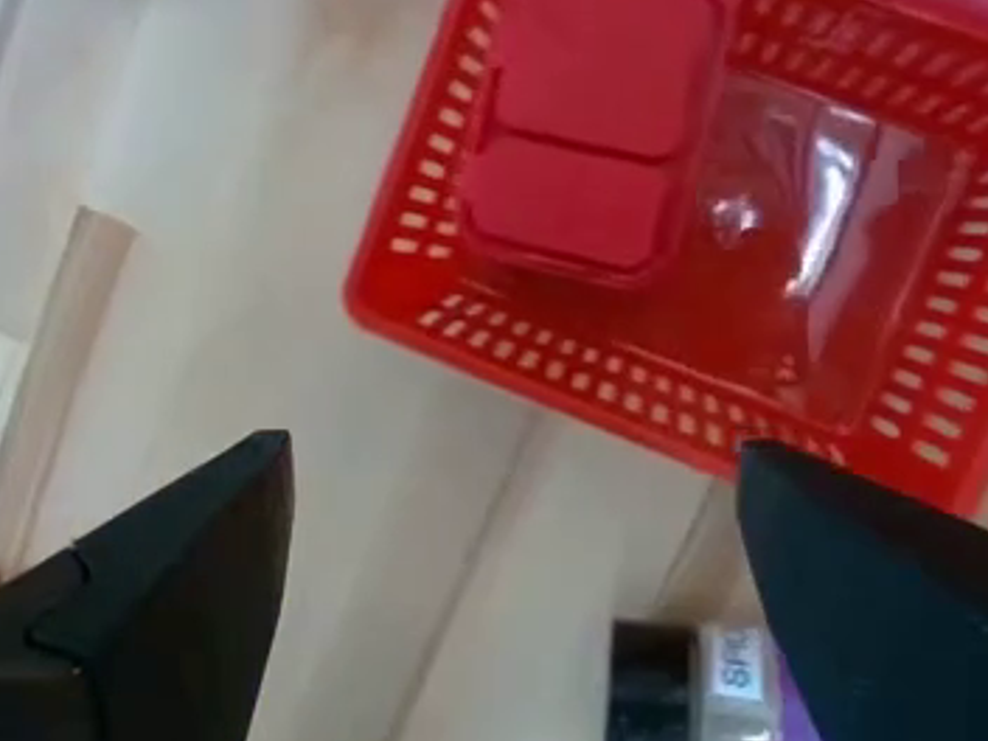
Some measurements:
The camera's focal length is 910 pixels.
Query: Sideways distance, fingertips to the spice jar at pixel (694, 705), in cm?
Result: 5.5cm right.
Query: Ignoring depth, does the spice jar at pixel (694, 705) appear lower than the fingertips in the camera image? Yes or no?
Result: Yes.
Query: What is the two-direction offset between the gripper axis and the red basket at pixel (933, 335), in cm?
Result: 11.8cm right / 2.9cm down.
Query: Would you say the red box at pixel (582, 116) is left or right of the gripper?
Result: Right.
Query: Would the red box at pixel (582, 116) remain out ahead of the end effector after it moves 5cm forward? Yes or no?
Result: Yes.
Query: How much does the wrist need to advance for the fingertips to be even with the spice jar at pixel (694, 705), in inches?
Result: Approx. 3.3in.
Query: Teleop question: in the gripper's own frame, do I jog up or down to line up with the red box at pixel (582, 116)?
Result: Up.
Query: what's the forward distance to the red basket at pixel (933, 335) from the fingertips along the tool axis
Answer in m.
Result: Approx. 0.121m.
